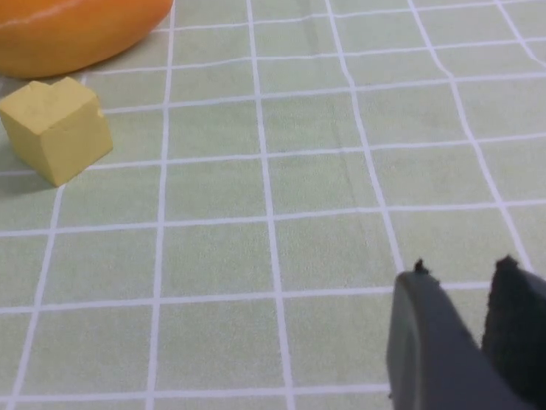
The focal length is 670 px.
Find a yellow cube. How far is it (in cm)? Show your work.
Position in the image: (54, 120)
Edges: (31, 82), (82, 171)
Size in pixels = sqrt((82 - 31)^2 + (171 - 82)^2) = 103 px
Actual size: about 5.0 cm
Distance = focal length * actual size / size in pixels = 670 * 5.0 / 103 = 32.5 cm
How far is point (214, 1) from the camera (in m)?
0.43
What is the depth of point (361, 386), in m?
0.23
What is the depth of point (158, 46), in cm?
39.7
